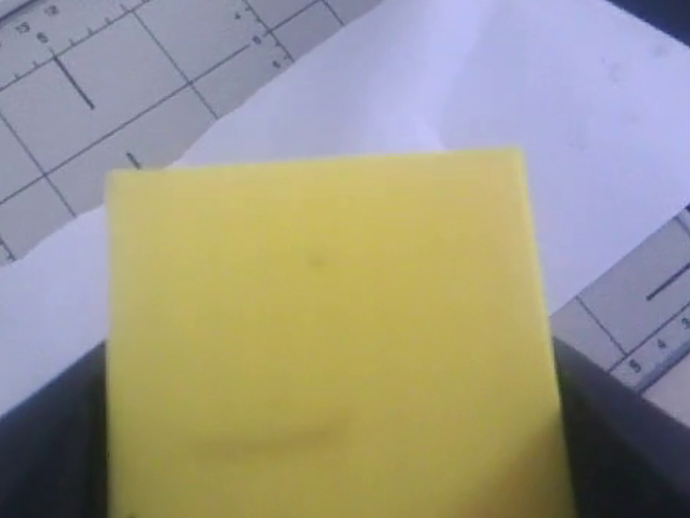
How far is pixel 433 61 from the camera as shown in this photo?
0.721 feet

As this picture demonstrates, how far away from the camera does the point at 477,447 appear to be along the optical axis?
100 millimetres

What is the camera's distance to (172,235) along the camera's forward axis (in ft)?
0.34

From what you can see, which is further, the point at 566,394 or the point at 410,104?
the point at 410,104

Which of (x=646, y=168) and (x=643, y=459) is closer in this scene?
(x=643, y=459)

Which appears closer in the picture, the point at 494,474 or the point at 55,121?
the point at 494,474

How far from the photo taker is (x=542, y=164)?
214 mm

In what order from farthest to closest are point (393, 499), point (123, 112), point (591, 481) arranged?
1. point (123, 112)
2. point (591, 481)
3. point (393, 499)

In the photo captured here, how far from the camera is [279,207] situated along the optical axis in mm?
106

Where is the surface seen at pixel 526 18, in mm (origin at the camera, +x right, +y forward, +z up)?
(57, 224, 75)

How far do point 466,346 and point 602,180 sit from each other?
130mm

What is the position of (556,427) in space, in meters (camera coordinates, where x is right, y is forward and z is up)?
(0.030, 0.102, -0.024)

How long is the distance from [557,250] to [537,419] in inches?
4.52

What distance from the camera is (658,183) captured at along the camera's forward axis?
0.21 meters

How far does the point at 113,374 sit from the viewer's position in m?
0.10

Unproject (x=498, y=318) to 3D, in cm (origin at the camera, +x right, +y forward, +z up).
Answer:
(2.2, 10.5, -0.9)

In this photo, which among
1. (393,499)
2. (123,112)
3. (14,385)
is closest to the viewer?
(393,499)

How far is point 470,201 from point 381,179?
0.046ft

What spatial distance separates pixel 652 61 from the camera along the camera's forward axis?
222 mm

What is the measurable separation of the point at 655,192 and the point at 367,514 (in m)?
0.17

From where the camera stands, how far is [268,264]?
0.340 ft

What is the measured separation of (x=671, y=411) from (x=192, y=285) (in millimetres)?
193

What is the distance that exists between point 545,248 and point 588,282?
1.5 centimetres
